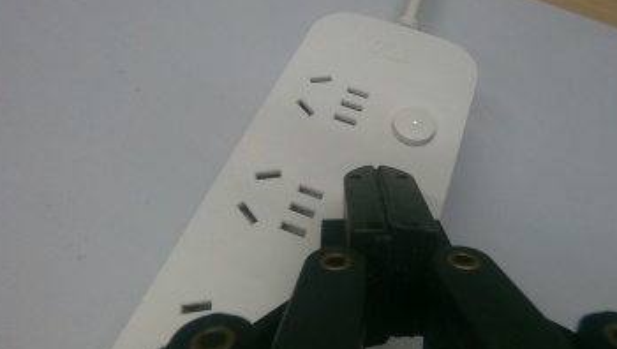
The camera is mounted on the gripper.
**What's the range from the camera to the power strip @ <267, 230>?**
4.3 inches

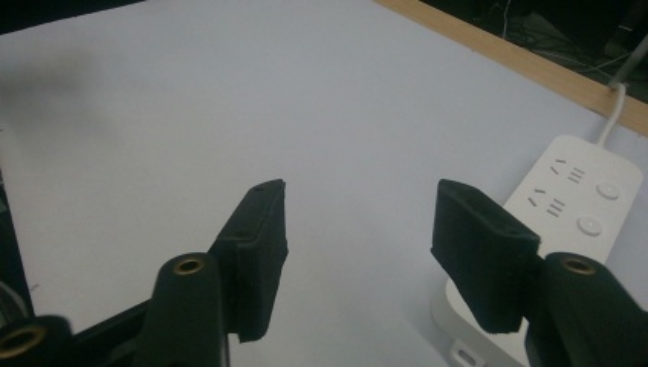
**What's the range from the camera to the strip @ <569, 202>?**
9.2 inches

